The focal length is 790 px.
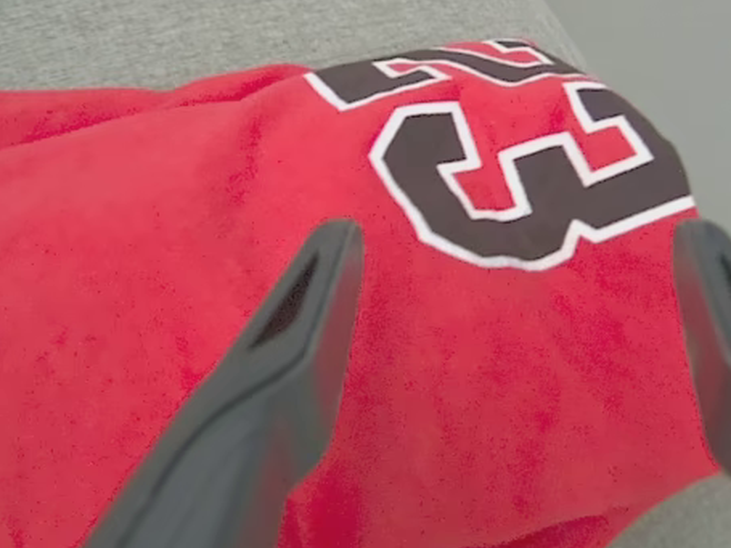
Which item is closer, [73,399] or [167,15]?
[73,399]

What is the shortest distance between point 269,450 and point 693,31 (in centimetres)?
68.0

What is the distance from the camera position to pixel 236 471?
7.8 cm

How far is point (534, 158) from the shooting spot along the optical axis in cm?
17.0

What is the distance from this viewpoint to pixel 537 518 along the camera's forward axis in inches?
5.72

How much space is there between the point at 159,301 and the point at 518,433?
0.070 meters

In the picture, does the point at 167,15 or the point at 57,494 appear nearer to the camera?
the point at 57,494

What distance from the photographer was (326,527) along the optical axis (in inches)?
5.73

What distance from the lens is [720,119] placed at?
1.981 ft

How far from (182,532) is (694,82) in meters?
0.649

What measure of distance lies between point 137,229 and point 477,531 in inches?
3.35

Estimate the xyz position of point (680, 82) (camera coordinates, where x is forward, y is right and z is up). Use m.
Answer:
(0.622, 0.265, 0.161)

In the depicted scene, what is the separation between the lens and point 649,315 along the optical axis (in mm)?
152

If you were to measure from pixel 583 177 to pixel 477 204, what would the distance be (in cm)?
2.5

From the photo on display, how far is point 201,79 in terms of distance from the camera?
209mm

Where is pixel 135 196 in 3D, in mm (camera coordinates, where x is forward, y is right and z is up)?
(163, -44, 16)

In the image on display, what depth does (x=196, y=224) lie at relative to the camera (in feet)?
0.526

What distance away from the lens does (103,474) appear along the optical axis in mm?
142

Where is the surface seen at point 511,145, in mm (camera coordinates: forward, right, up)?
(171, 32, 29)

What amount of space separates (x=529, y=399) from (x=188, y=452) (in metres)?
0.083
